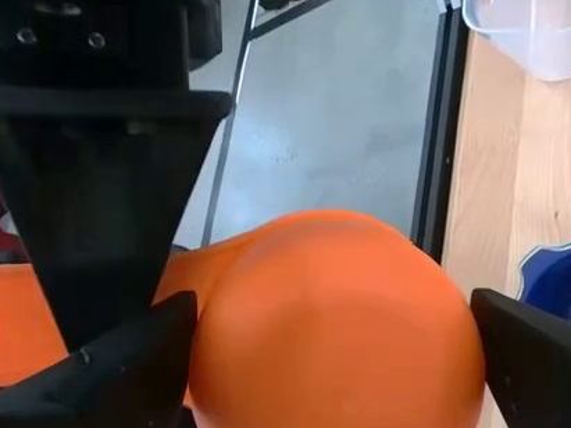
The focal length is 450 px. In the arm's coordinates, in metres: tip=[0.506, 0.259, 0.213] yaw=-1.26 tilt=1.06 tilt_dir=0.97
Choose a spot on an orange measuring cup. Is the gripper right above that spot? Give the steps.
Orange measuring cup: pixel (328, 350)
Going straight down, the gripper lands at: (341, 312)
Error right in the picture ≈ 0.011 m (as if seen from straight overhead; perspective puts the point's pixel left of the landing spot)
Error up in the picture ≈ -0.013 m
Picture right, in the arm's axes = (cos(yaw), sin(yaw)) = (cos(-1.26), sin(-1.26)) = (0.306, -0.952)
Picture up, in the arm's axes = (-sin(yaw), cos(yaw)) = (0.952, 0.306)
Move = error right × picture right + error up × picture up = 0.011 × (0.306, -0.952) + (-0.013) × (0.952, 0.306) = (-0.009, -0.014) m
Target = tip + move = (0.506, 0.259) + (-0.009, -0.014) = (0.497, 0.245) m
Distance to move = √((-0.009)² + (-0.014)²) = 0.017 m
Lined up (within 0.02 m)? 0.017 < 0.02, so yes
